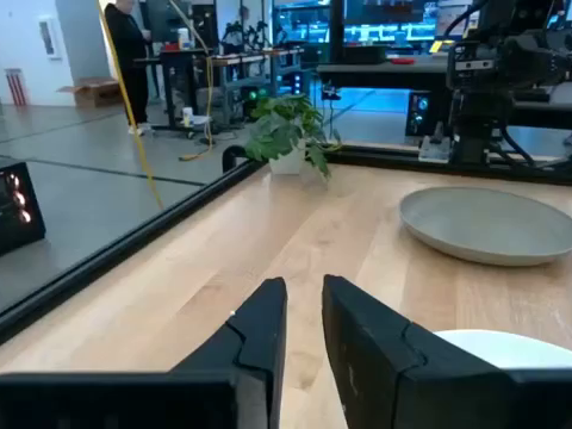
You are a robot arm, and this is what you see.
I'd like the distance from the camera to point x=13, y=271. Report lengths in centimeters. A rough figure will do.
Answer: 192
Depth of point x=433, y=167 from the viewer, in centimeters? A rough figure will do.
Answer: 69
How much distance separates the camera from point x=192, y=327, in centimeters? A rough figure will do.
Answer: 34
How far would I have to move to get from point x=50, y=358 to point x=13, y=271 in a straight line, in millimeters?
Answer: 2039
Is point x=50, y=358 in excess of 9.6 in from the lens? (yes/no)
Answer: yes
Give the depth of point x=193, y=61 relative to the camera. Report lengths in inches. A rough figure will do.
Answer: 160
